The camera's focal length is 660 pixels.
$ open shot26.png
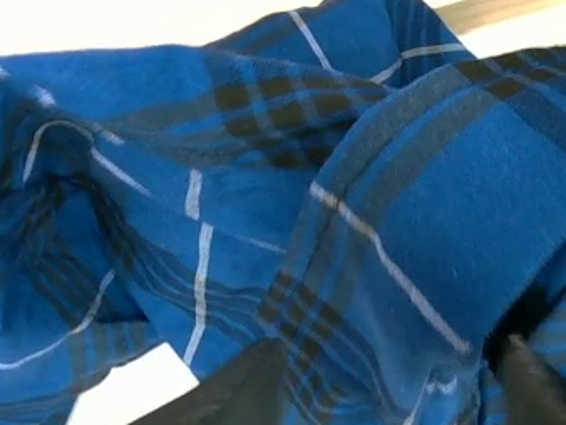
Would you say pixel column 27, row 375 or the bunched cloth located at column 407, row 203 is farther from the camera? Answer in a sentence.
Out of pixel column 27, row 375 and the bunched cloth located at column 407, row 203, the one further from the camera is pixel column 27, row 375.
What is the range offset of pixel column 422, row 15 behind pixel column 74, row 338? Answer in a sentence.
The additional distance from the camera to pixel column 422, row 15, beyond pixel column 74, row 338, is 2.8 inches.
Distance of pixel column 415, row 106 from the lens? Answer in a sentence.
The image puts pixel column 415, row 106 at a depth of 5.3 inches.
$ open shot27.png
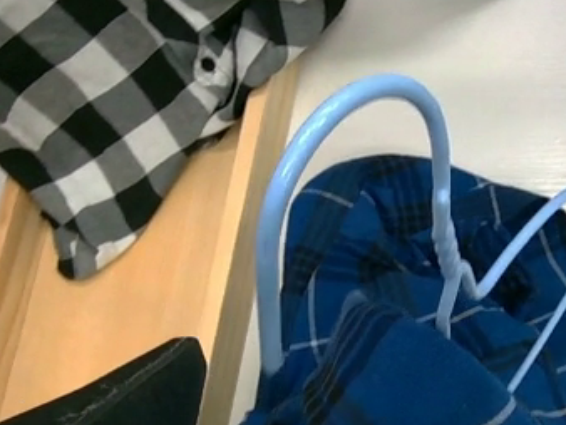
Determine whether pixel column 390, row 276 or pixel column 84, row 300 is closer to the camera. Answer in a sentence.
Of pixel column 390, row 276 and pixel column 84, row 300, the camera is closer to pixel column 390, row 276.
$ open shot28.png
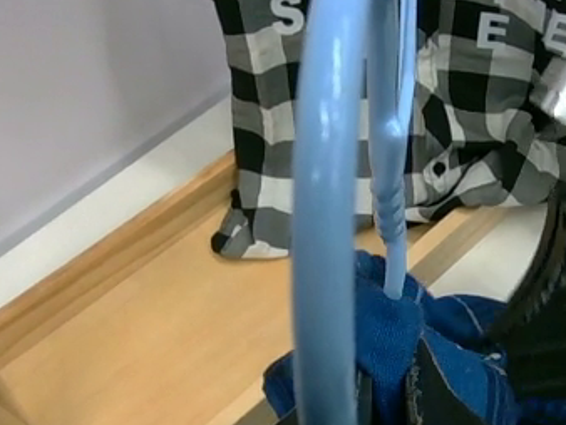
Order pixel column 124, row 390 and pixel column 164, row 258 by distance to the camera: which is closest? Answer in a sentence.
Comparing pixel column 124, row 390 and pixel column 164, row 258, the smaller distance from the camera belongs to pixel column 124, row 390.
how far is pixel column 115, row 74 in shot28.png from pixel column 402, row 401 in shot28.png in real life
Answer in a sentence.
From pixel column 402, row 401 in shot28.png to pixel column 115, row 74 in shot28.png it is 27.3 inches.
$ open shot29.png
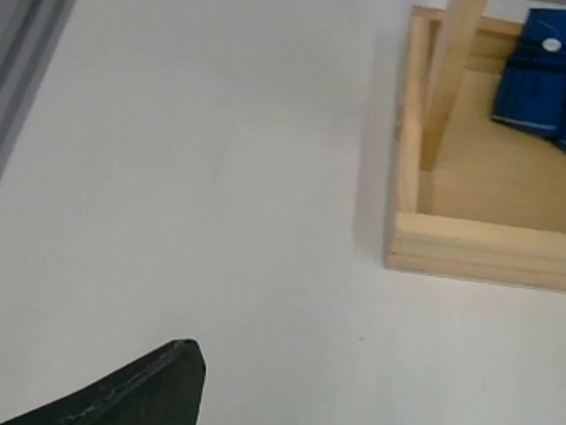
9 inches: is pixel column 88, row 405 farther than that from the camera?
no
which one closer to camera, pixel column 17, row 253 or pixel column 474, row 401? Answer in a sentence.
In the comparison between pixel column 17, row 253 and pixel column 474, row 401, the closer to the camera is pixel column 474, row 401.
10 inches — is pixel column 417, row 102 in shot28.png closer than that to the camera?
no
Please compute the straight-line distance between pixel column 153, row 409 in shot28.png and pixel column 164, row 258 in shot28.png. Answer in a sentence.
The Euclidean distance from pixel column 153, row 409 in shot28.png to pixel column 164, row 258 in shot28.png measures 6.3 inches.
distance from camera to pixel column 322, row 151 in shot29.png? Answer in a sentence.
The distance from the camera to pixel column 322, row 151 in shot29.png comes out to 20.9 inches.
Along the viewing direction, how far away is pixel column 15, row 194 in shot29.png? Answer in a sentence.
Pixel column 15, row 194 in shot29.png has a depth from the camera of 19.7 inches.
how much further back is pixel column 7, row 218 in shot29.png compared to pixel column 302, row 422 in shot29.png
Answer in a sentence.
From the viewpoint, pixel column 7, row 218 in shot29.png is farther than pixel column 302, row 422 in shot29.png by approximately 3.6 inches.
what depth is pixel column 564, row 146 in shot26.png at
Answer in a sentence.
Pixel column 564, row 146 in shot26.png lies at roughly 4.7 inches from the camera.
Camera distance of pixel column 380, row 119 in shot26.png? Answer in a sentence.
Pixel column 380, row 119 in shot26.png is at a depth of 5.4 inches.
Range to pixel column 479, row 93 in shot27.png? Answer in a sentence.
Pixel column 479, row 93 in shot27.png sits 21.0 inches from the camera.
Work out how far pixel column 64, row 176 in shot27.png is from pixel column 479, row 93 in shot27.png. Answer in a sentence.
As the crow flies, pixel column 64, row 176 in shot27.png to pixel column 479, row 93 in shot27.png is 14.6 inches.
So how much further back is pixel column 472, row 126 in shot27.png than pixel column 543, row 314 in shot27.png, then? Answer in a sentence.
Behind pixel column 543, row 314 in shot27.png, at a greater camera distance, sits pixel column 472, row 126 in shot27.png, by 3.3 inches.
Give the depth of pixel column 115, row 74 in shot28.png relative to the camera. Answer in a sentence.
Pixel column 115, row 74 in shot28.png sits 29.5 inches from the camera.
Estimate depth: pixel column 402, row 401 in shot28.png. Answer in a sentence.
Pixel column 402, row 401 in shot28.png lies at roughly 4.3 inches from the camera.
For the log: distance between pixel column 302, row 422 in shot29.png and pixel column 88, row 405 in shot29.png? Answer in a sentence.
Pixel column 302, row 422 in shot29.png and pixel column 88, row 405 in shot29.png are 12.2 inches apart.
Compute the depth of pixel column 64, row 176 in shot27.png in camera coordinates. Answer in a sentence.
Pixel column 64, row 176 in shot27.png is at a depth of 24.5 inches.
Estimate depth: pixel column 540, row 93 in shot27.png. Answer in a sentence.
The image puts pixel column 540, row 93 in shot27.png at a depth of 20.2 inches.
